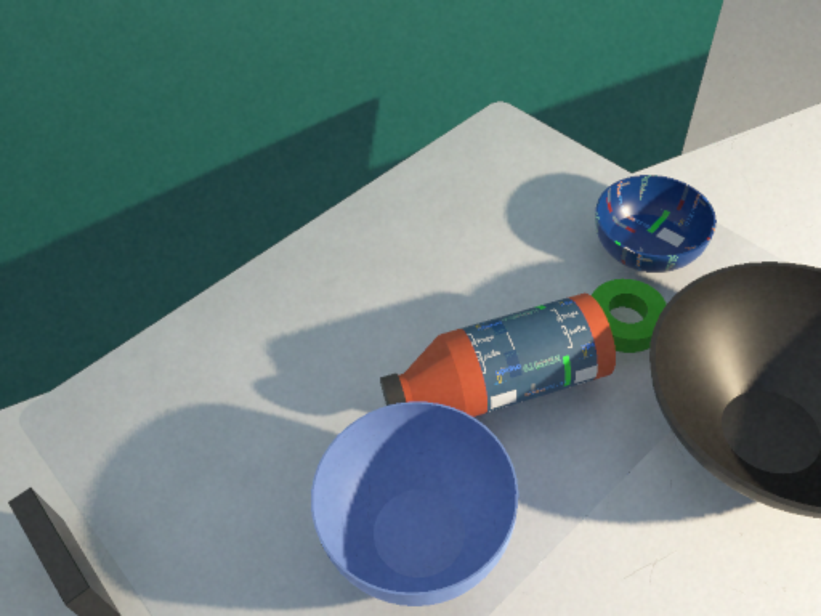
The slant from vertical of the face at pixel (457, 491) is 51 degrees.
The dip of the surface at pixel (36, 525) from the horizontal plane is 0 degrees.
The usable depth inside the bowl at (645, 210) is 3 centimetres.
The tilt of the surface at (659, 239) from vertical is 90 degrees.
